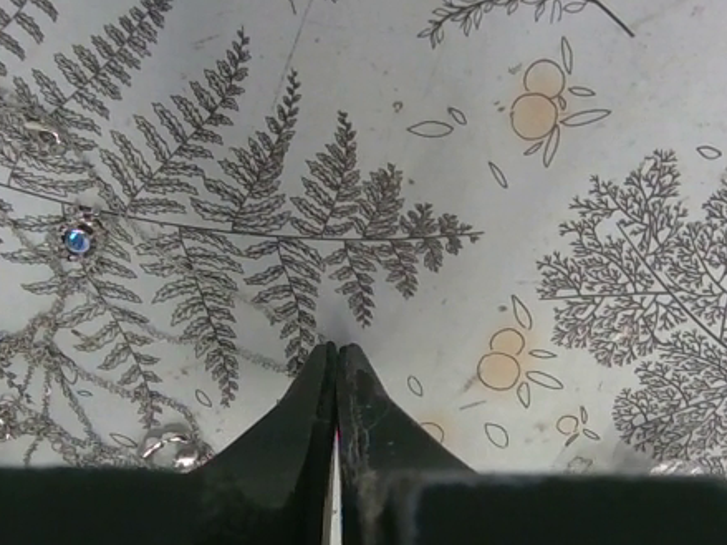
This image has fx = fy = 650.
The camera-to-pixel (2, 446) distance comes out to 151 mm.
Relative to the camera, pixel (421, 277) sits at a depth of 147 mm.
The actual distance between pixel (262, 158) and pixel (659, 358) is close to 106 mm.
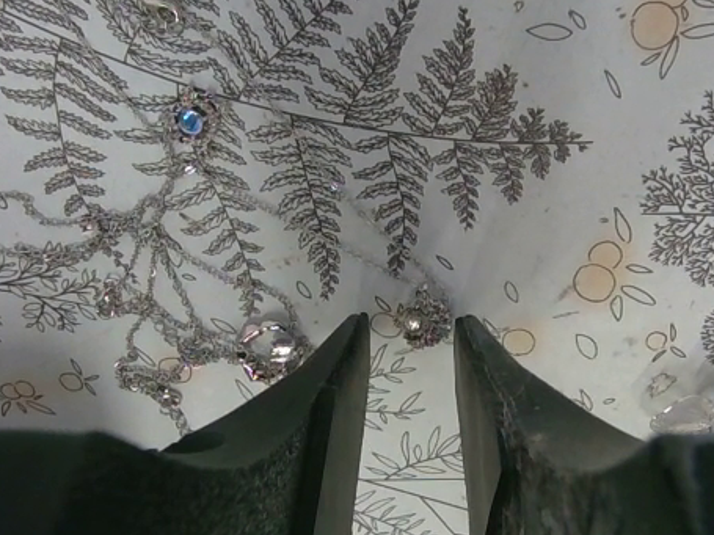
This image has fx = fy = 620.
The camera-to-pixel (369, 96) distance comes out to 131 mm.
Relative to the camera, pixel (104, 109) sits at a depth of 136 mm.
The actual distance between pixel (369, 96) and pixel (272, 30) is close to 24 mm.
